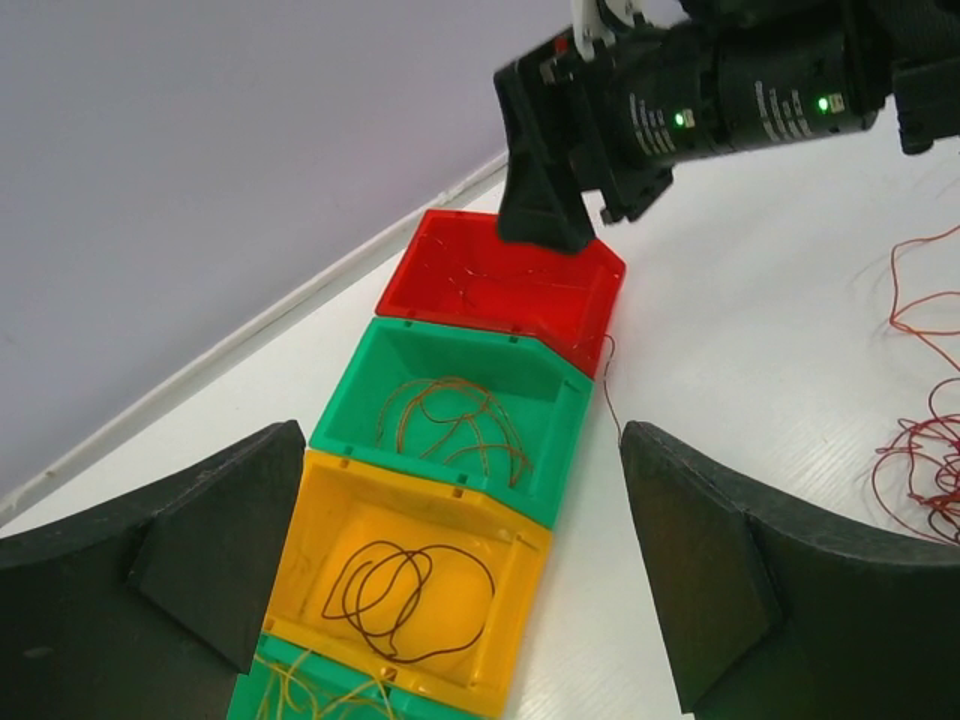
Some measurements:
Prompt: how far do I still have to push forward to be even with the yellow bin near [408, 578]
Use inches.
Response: 2.7in

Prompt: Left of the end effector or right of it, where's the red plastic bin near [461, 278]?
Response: left

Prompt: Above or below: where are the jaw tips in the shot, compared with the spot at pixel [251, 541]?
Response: above

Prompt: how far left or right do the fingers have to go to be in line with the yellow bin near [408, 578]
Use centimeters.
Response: left: 4.9cm

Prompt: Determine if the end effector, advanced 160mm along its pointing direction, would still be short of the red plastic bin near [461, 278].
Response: yes

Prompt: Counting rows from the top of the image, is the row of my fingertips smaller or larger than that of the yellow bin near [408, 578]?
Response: smaller

